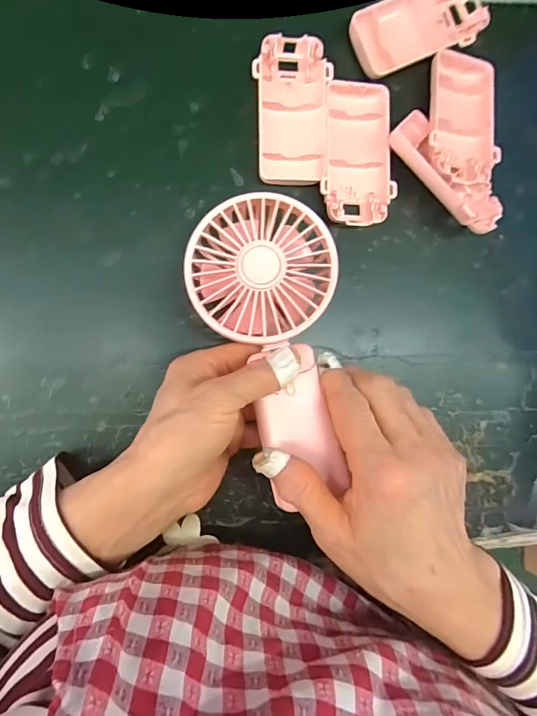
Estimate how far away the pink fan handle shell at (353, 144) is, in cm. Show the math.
Opposite edges: (358, 81), (357, 226)
Real span: about 10.0 cm
Apparent span = sqrt((358 - 357)^2 + (226 - 81)^2) = 145 px
Focal length: about 420 px
Distance = focal length * real span / apparent span = 420 * 10.0 / 145 = 29.0 cm
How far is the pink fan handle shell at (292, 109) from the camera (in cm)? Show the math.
Opposite edges: (293, 37), (287, 185)
Real span: about 10.1 cm
Apparent span = sqrt((293 - 287)^2 + (185 - 37)^2) = 148 px
Distance = focal length * real span / apparent span = 420 * 10.1 / 148 = 28.7 cm
